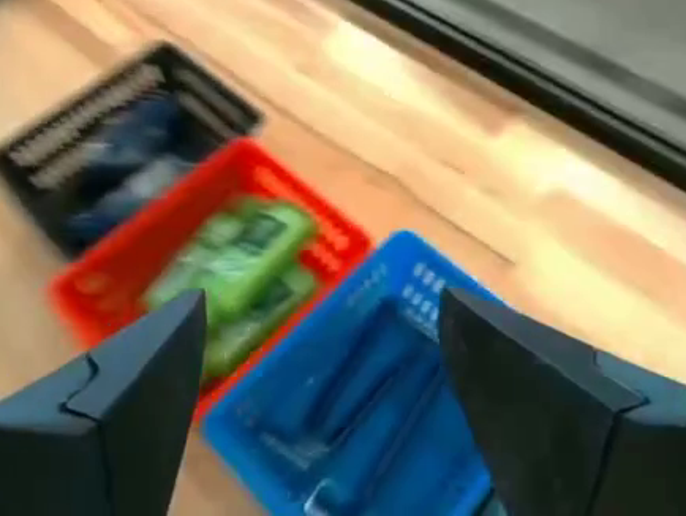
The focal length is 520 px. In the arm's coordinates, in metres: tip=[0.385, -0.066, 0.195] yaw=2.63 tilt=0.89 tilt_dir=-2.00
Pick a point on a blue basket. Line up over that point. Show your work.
Blue basket: pixel (339, 431)
Spot straight below the gripper: (342, 448)
Offset right in the picture ≈ -0.002 m
Offset up in the picture ≈ 0.009 m
Picture right, in the arm's axes = (cos(yaw), sin(yaw)) = (cos(2.63), sin(2.63)) = (-0.872, 0.490)
Picture up, in the arm's axes = (-sin(yaw), cos(yaw)) = (-0.490, -0.872)
Move = offset right × picture right + offset up × picture up = -0.002 × (-0.872, 0.490) + 0.009 × (-0.490, -0.872) = (-0.003, -0.009) m
Target = tip + move = (0.385, -0.066) + (-0.003, -0.009) = (0.382, -0.075) m
Length of the move = √((-0.003)² + (-0.009)²) = 0.009 m
Lined up already (within 0.02 m)? 0.009 < 0.02, so yes
